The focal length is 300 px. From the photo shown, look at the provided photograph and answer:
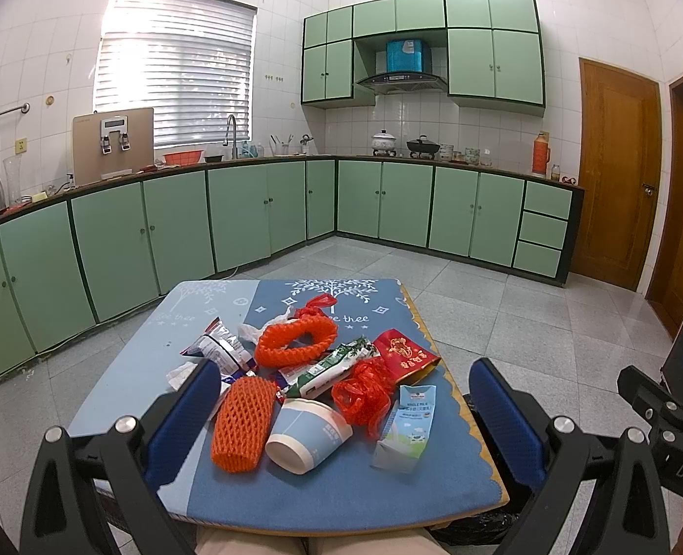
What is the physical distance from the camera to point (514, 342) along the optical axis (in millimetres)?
1325

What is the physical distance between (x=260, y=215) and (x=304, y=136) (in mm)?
1368

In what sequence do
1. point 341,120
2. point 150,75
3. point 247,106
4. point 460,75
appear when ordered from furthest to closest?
point 341,120 → point 247,106 → point 460,75 → point 150,75

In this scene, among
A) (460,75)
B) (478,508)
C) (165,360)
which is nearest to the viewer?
(478,508)

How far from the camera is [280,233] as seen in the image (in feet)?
7.63

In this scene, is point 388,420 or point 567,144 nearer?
point 388,420

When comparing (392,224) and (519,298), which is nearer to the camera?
(519,298)

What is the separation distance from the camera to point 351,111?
3.00 m

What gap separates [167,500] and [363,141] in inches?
131.18

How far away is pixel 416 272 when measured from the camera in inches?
84.77

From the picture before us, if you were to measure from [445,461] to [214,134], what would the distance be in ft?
8.53

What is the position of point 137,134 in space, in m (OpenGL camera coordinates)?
(-1.230, 0.862, -1.360)

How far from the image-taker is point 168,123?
1.77 meters

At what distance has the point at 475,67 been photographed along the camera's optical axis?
1.79m

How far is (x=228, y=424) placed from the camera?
278 mm

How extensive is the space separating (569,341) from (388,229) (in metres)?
1.77

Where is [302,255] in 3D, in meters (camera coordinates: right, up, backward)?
(-0.316, 0.181, -2.468)

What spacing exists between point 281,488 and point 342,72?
3100 mm

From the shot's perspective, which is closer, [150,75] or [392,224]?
[150,75]

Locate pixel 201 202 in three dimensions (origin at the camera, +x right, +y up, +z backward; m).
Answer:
(-0.865, 0.464, -1.686)

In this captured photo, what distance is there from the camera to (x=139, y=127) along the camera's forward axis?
4.450ft

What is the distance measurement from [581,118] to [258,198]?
2.83 m

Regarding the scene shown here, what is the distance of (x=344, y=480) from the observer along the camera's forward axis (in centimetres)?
26.5
